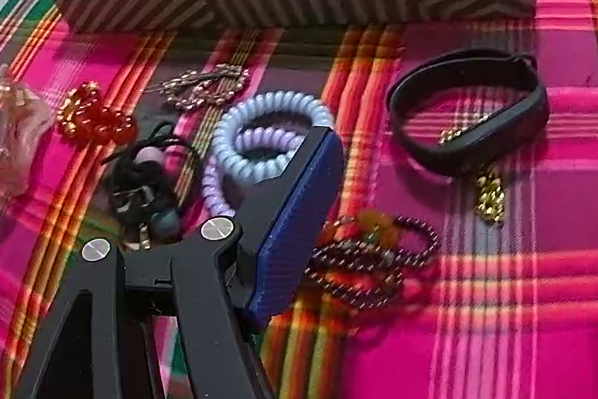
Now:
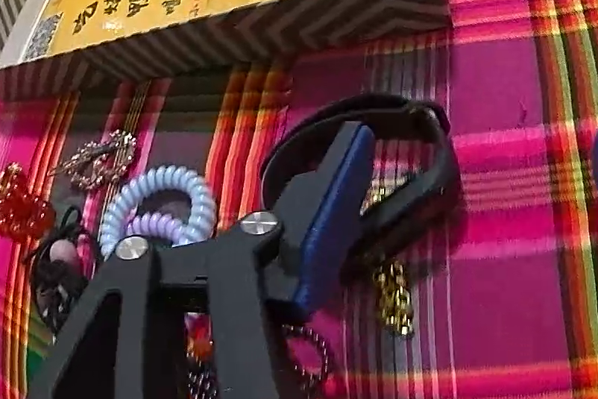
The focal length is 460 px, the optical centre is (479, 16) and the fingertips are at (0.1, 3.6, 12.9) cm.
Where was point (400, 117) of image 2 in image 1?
[506, 64]
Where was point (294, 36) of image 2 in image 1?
[413, 5]
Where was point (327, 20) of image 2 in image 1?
out of view
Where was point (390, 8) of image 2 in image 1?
out of view
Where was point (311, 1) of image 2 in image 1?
out of view
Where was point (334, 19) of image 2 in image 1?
out of view
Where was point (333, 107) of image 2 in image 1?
[446, 56]
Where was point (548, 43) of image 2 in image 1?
out of view
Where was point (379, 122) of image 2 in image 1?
[488, 69]
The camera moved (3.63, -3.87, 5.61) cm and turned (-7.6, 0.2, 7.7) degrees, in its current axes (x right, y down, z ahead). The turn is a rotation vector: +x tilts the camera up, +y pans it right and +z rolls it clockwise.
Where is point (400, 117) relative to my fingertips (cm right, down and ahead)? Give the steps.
Same point in image 1: (506, 64)
Lens distortion: small
Without the rotation = (506, 64) rotated by (7.6, -0.2, -7.7) degrees = (506, -1)
Shift in y = -1 − 117 = -118 px
Pixels from centre = -1 − 16 = -17 px
Depth = (focal length × move down − pixels from centre × move ahead) ÷ shift = (460 × (-3.87) − (-17) × 5.61) ÷ (-118) = (-1780.2 − (-95.37)) ÷ (-118) = -1684.83 ÷ (-118) = 14.3 cm
Right of the camera = (x − centre x) × depth ÷ focal length = (400 − 479) × 14.3 ÷ 460 = -2.5 cm
Down from the camera = (y − centre y) × depth ÷ focal length = (117 − 16) × 14.3 ÷ 460 = 3.1 cm
From the fingertips = (right, down, depth) − fingertips = (-2.5, 3.1, 14.3) − (0.1, 3.6, 12.9) = (-2.6, -0.5, 1.4) cm
Would closing now pinch that exact spot? maybe
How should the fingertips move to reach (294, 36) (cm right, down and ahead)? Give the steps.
Same point in image 1: (413, 5)
Lens distortion: too large to triangulate
Depth ≈ 16.6 cm
Right of the camera ≈ -7.1 cm
Down from the camera ≈ 0.8 cm
From the fingertips = (right, down, depth) − fingertips = (-7.1, 0.8, 16.6) − (0.1, 3.6, 12.9) = (-7.2, -2.8, 3.7) cm
Would closing now pinch that exact spot? no
